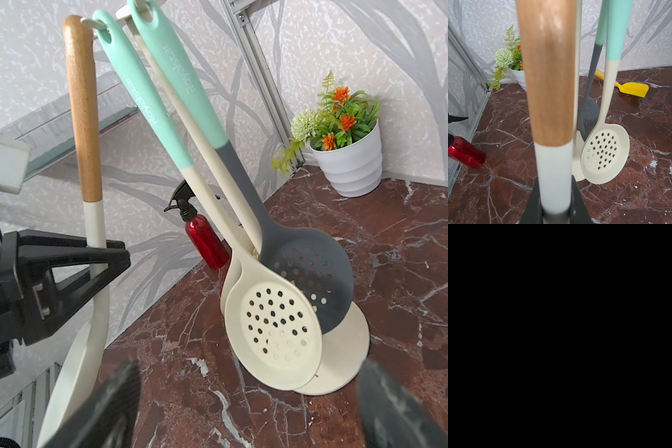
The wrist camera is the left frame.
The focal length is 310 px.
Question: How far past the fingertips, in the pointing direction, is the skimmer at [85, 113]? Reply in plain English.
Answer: The approach depth from the fingertips to the skimmer at [85, 113] is about 16.0 cm.

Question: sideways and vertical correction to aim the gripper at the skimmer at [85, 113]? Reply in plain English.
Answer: To line the gripper up with the skimmer at [85, 113], it should move 11.8 cm left and 4.1 cm up.

